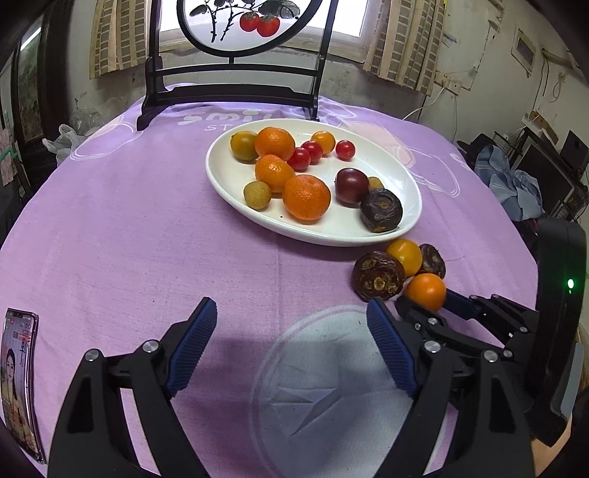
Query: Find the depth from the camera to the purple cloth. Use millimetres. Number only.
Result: 179
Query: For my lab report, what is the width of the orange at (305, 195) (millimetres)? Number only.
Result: 44
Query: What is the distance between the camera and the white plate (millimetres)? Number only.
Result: 217
